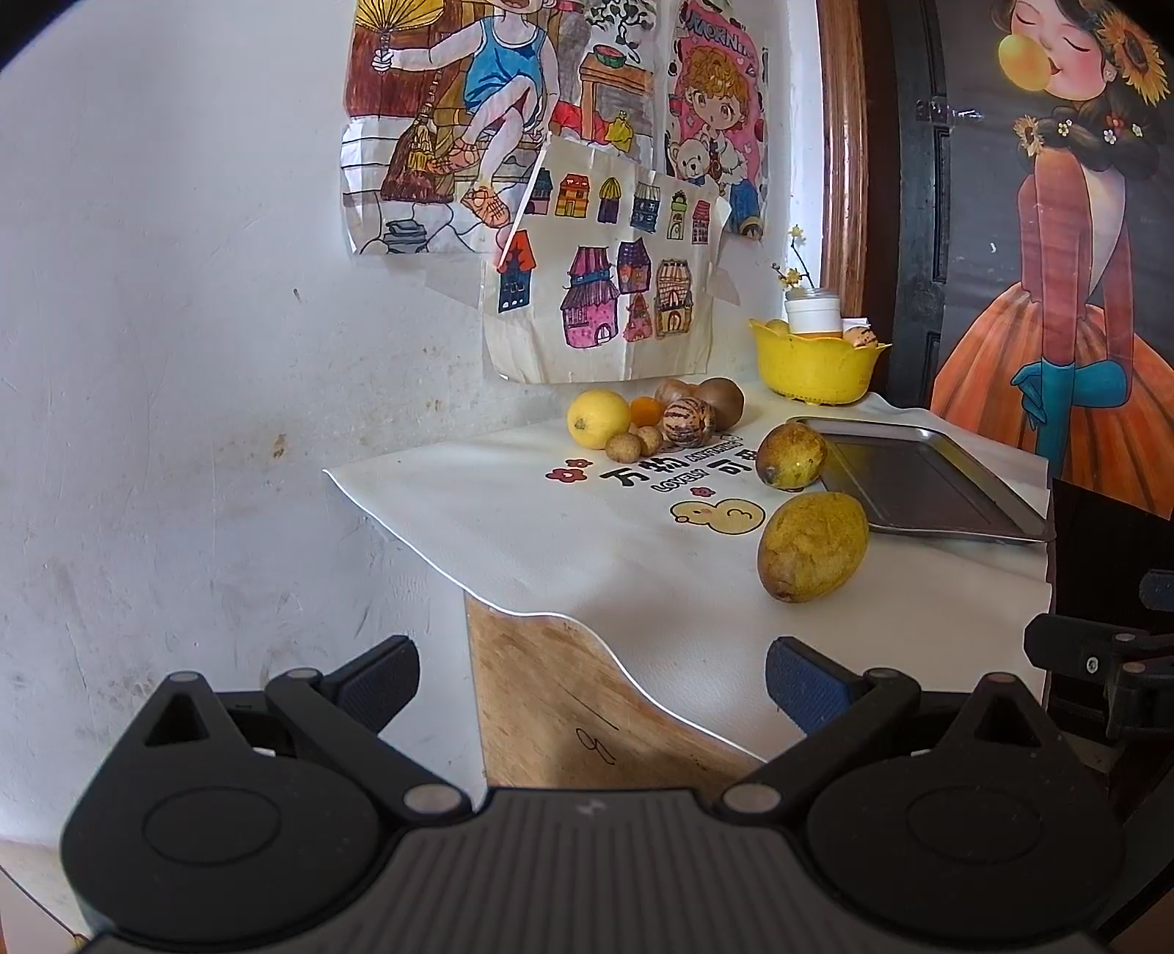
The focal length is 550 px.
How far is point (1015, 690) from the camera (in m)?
0.073
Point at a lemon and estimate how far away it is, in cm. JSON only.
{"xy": [599, 419], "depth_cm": 46.7}
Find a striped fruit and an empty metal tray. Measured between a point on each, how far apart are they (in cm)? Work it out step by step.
Striped fruit: at (688, 423), depth ≈ 49.0 cm
Empty metal tray: at (923, 479), depth ≈ 45.9 cm
Difference in the image plane ≈ 23.9 cm
Depth difference = 49.0 - 45.9 = 3.1 cm
Total distance = √(difference in the image plane² + depth difference²) = √(23.9² + 3.1²) = 24.1 cm
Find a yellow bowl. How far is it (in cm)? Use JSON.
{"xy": [816, 362], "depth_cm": 67.1}
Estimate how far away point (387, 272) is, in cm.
40.6
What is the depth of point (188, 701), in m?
0.073
